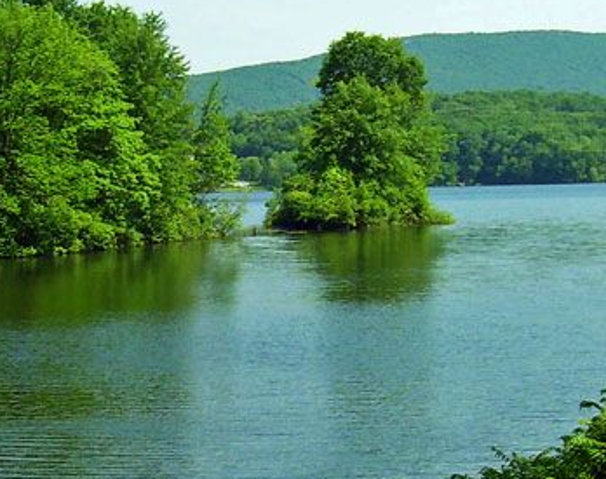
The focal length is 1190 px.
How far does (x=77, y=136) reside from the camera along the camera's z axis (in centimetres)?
6471

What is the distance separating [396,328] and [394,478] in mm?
15193

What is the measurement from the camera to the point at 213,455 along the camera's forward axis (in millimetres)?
17629

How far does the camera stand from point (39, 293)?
135ft

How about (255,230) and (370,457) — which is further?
(255,230)

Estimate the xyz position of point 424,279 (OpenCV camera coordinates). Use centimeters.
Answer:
(451, 149, 4431)

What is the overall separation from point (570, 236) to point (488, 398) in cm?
4982

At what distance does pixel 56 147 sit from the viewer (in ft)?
199

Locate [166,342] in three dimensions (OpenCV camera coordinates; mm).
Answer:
(-3333, 2519, 29520)

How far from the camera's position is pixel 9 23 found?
192ft

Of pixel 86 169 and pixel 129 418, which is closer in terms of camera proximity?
pixel 129 418

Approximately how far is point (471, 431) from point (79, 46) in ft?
159

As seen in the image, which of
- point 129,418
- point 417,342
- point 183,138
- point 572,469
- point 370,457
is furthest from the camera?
point 183,138

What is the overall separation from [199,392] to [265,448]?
4.92m

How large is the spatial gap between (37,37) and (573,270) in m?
29.2

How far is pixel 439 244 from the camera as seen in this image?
64.6 m

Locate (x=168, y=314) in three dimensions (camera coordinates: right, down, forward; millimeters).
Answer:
(-3919, 2188, 35170)

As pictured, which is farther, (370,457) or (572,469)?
(370,457)

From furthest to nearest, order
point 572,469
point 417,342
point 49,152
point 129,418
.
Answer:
1. point 49,152
2. point 417,342
3. point 129,418
4. point 572,469

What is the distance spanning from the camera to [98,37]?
72.3m

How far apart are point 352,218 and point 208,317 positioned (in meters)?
45.8

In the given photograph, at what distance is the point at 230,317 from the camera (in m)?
34.1

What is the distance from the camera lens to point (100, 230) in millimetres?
62199
